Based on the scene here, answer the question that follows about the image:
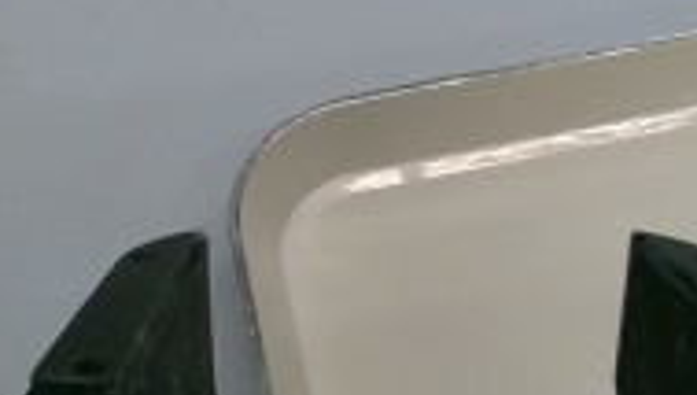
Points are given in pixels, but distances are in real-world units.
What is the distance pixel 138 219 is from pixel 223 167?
2.4 centimetres

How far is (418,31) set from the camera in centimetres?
21.9

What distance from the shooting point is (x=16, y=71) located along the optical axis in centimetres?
21.1

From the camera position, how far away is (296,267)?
0.173 m

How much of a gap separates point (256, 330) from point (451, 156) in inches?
2.72

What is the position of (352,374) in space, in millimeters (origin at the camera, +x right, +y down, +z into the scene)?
(1, 35, 158)

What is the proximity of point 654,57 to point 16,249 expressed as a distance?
0.152 metres

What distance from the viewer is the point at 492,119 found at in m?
0.188

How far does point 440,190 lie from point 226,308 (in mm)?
56

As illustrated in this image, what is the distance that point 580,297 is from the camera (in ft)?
0.552

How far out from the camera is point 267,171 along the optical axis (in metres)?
0.172

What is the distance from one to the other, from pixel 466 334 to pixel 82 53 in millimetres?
127

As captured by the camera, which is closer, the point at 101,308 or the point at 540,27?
the point at 101,308

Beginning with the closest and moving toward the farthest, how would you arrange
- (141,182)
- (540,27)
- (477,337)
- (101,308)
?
(101,308) < (477,337) < (141,182) < (540,27)

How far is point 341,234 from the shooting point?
0.585 ft

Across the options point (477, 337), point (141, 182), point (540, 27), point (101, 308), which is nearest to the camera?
point (101, 308)

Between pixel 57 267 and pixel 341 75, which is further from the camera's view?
pixel 341 75

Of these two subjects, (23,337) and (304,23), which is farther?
(304,23)

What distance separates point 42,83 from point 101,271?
62mm

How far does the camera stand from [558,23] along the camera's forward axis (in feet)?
0.719

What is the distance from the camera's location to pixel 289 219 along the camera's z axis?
180 millimetres

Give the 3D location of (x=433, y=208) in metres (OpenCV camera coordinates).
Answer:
(0.019, 0.003, 0.182)

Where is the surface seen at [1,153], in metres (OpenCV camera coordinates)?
(-0.085, -0.011, 0.195)
